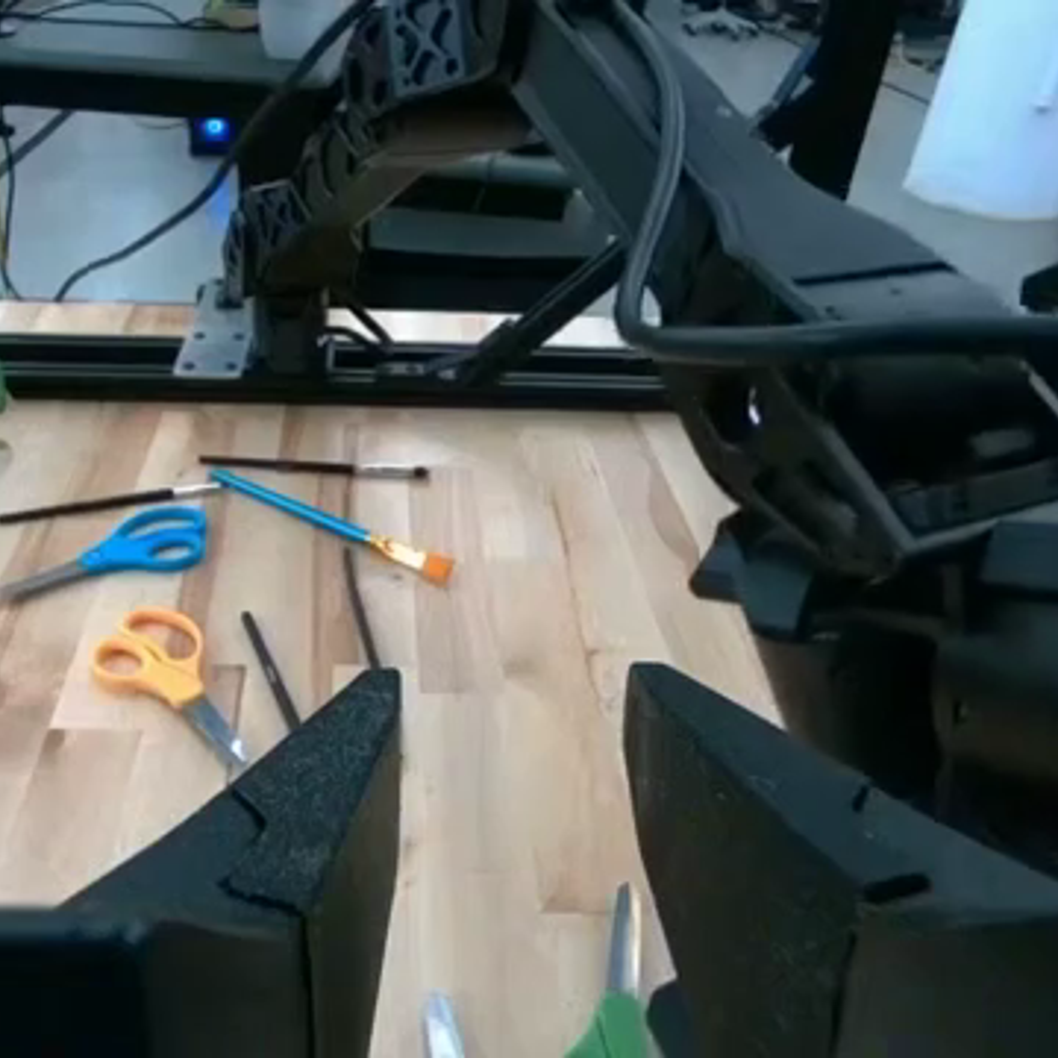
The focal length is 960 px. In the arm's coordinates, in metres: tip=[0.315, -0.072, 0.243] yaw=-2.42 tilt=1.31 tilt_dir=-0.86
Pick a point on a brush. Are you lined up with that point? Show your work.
Brush: pixel (433, 562)
Going straight down, the gripper lands: below the picture
Error right in the picture ~ 0.006 m
Error up in the picture ~ 0.367 m
Picture right, in the arm's axes = (cos(yaw), sin(yaw)) = (cos(-2.42), sin(-2.42)) = (-0.751, -0.661)
Picture up, in the arm's axes = (-sin(yaw), cos(yaw)) = (0.661, -0.751)
Move = error right * picture right + error up * picture up = 0.006 * (-0.751, -0.661) + 0.367 * (0.661, -0.751) = (0.238, -0.280) m
Goal = tip + move = (0.315, -0.072) + (0.238, -0.280) = (0.553, -0.352) m
Length of the move = sqrt(0.238**2 + (-0.280)**2) = 0.367 m
Lined up (within 0.02 m)? 0.367 >= 0.02, so no
